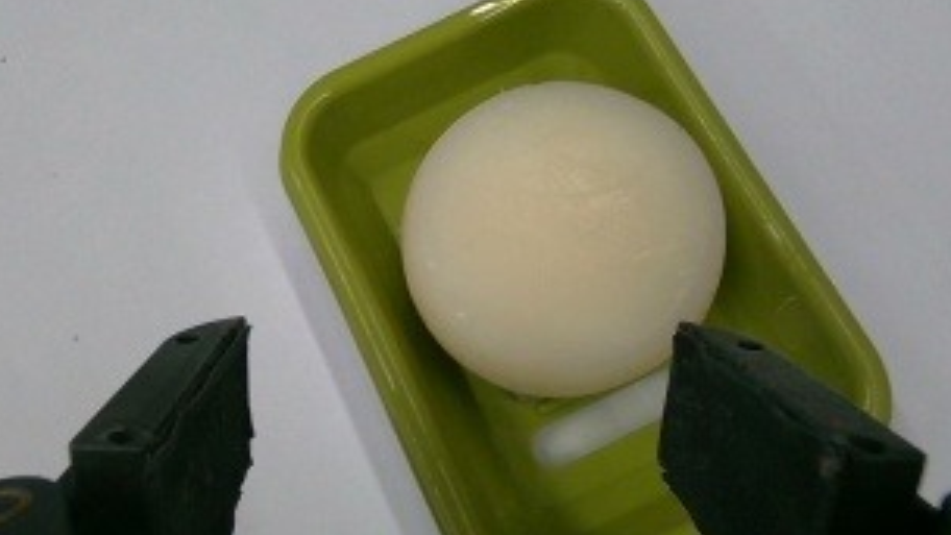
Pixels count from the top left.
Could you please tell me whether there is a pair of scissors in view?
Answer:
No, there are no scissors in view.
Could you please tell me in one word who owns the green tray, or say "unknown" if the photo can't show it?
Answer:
Unknown.
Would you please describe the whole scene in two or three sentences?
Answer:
A green tray with rounded corners sits at an angle on a plain, pale surface. Inside it are a round, smooth, cream-coloured object and a white, elongated shape that is partly hidden. Two dark gripper fingers reach in from the bottom of the view, one on the left and one on the right.
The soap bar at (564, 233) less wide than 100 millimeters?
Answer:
Yes.
